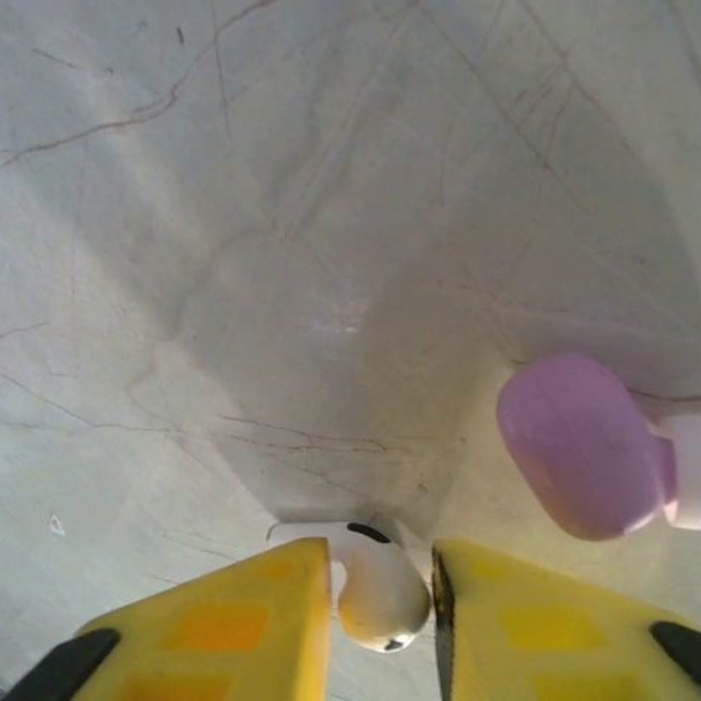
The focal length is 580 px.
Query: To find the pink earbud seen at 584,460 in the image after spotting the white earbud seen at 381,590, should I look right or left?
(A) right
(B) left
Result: (A)
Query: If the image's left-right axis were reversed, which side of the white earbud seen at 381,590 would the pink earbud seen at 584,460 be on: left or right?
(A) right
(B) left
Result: (B)
